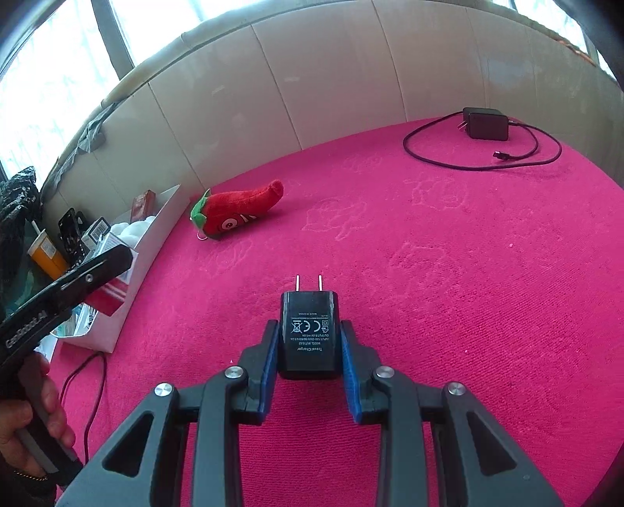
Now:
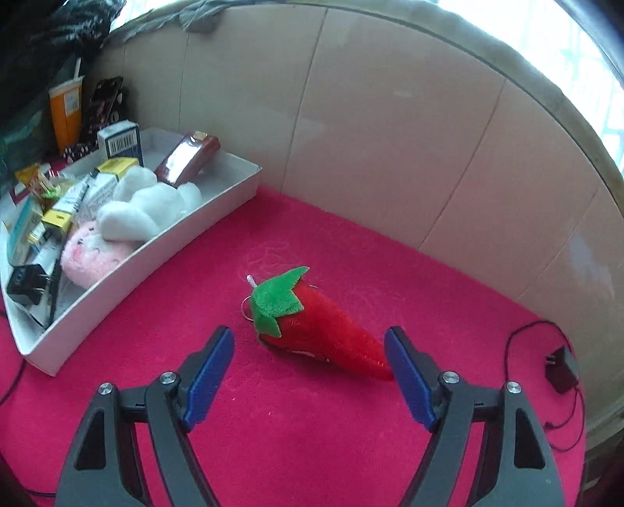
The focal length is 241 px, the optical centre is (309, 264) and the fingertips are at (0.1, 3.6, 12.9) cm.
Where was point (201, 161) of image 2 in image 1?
[150, 206]
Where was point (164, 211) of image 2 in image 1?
[139, 230]
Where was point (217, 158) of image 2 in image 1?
[157, 201]
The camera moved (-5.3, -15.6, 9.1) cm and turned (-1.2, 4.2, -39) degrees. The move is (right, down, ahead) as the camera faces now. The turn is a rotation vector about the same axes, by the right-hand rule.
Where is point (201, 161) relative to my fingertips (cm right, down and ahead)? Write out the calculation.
Same point in image 1: (150, 206)
Lens distortion: too large to triangulate
Depth ~ 25.1 cm
Right of the camera ~ -13.0 cm
Down from the camera ~ -12.5 cm
From the fingertips = (right, down, depth) - fingertips = (-13.0, -12.5, 25.1) - (0.1, 3.6, 12.9) = (-13.1, -16.1, 12.2) cm
Is that point where the fingertips would close? no
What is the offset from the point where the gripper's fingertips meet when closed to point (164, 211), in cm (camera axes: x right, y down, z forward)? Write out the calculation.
Same point in image 1: (139, 230)
Lens distortion: too large to triangulate
Depth ~ 16.5 cm
Right of the camera ~ -11.6 cm
Down from the camera ~ -4.3 cm
From the fingertips = (right, down, depth) - fingertips = (-11.6, -4.3, 16.5) - (0.1, 3.6, 12.9) = (-11.7, -7.9, 3.6) cm
Is that point where the fingertips would close? no
